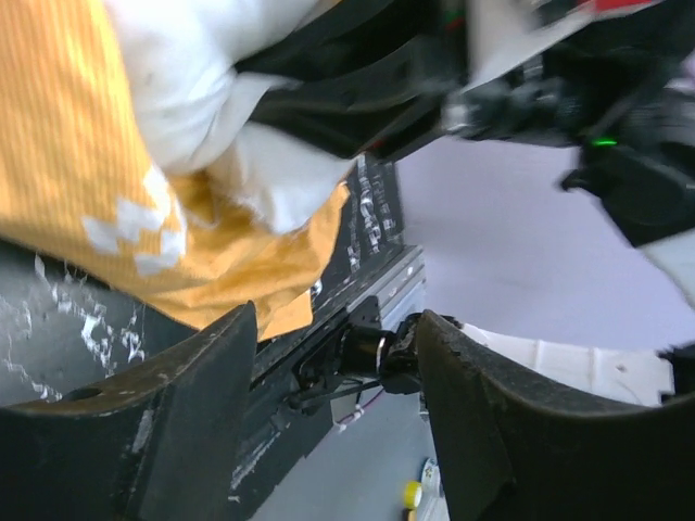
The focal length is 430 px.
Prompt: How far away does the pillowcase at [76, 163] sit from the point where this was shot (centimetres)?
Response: Roughly 16.9 centimetres.

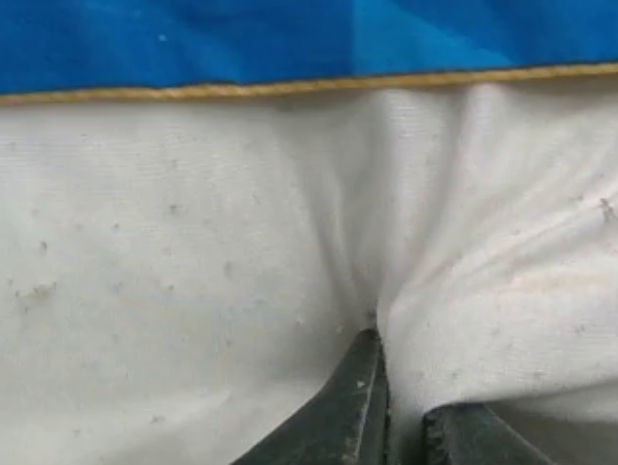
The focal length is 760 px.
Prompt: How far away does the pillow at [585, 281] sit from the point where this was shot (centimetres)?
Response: Roughly 12.8 centimetres.

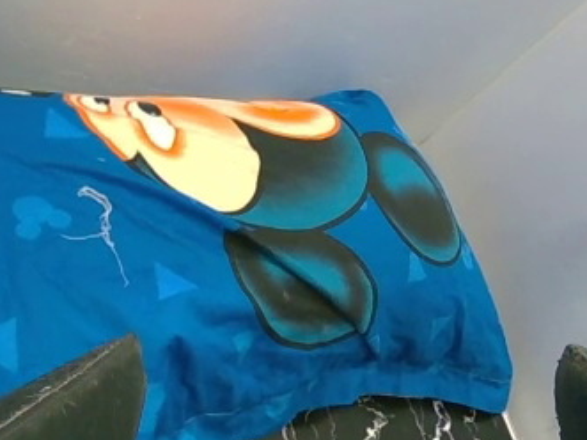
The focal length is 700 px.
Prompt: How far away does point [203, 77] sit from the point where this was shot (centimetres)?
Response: Roughly 83.7 centimetres.

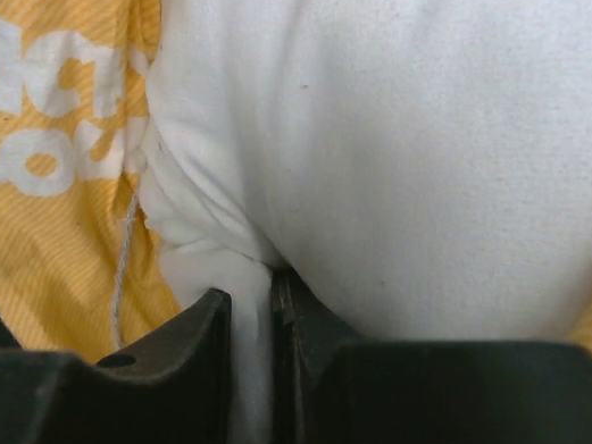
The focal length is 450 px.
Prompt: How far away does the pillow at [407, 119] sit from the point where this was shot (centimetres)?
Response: Roughly 9.0 centimetres.

